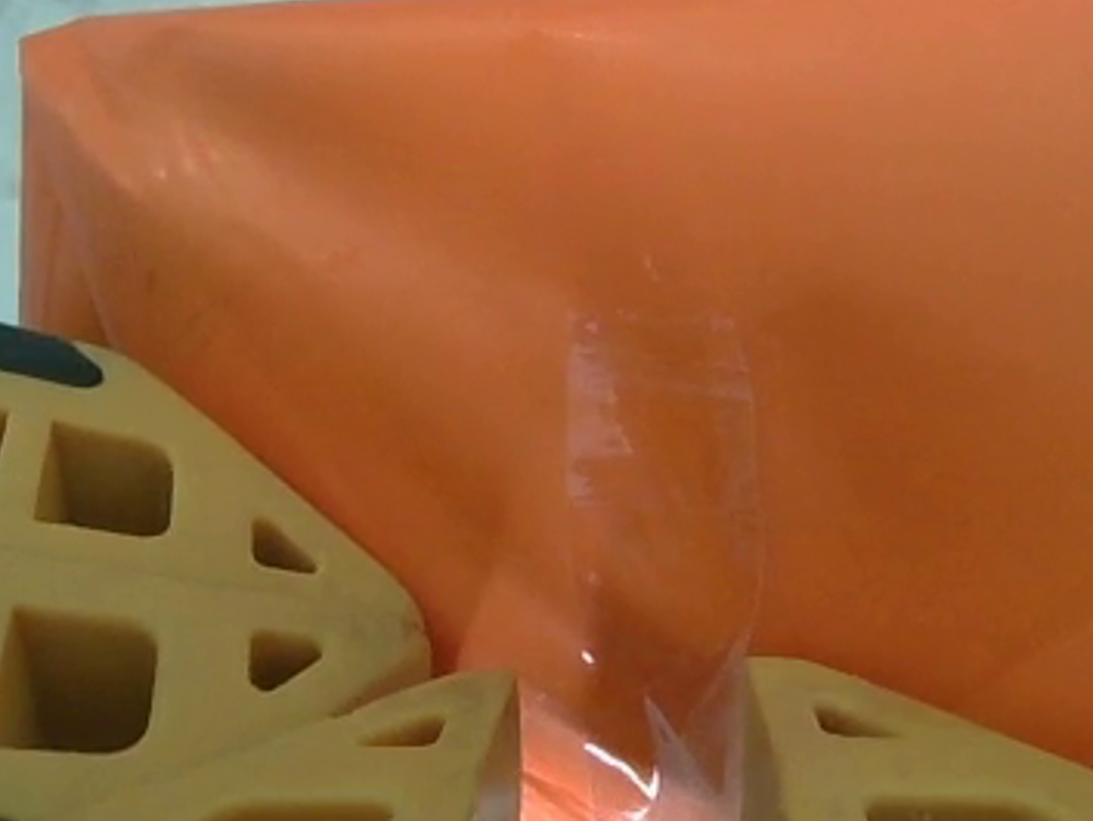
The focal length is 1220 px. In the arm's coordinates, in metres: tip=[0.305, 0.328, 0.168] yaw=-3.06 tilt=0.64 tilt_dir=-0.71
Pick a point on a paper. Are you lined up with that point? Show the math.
Paper: at (973, 258)
Where the gripper would land if it went straight down: (661, 703)
Offset right in the picture ≈ 0.027 m
Offset up in the picture ≈ 0.036 m
Picture right, in the arm's axes = (cos(yaw), sin(yaw)) = (cos(-3.06), sin(-3.06)) = (-0.997, -0.082)
Picture up, in the arm's axes = (-sin(yaw), cos(yaw)) = (0.082, -0.997)
Move = offset right * picture right + offset up * picture up = 0.027 * (-0.997, -0.082) + 0.036 * (0.082, -0.997) = (-0.024, -0.038) m
Target = tip + move = (0.305, 0.328) + (-0.024, -0.038) = (0.281, 0.290) m
Distance to move = sqrt((-0.024)^2 + (-0.038)^2) = 0.045 m
Lined up (within 0.02 m)? 0.045 >= 0.02, so no
